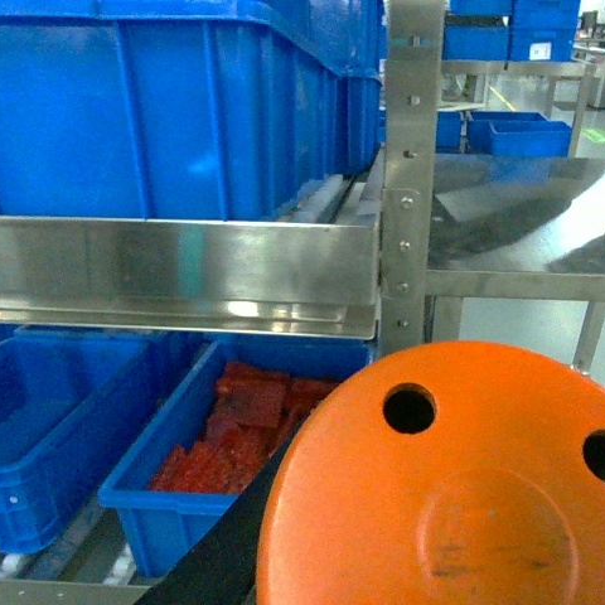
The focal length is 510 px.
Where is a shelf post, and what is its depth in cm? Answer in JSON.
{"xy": [410, 175], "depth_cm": 50.9}
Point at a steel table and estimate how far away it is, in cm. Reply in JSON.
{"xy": [587, 228], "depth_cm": 77.6}
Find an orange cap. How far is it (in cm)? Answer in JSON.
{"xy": [498, 504], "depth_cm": 7.5}
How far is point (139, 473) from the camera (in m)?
0.75
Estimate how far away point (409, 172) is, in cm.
50.7
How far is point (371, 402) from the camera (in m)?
0.09
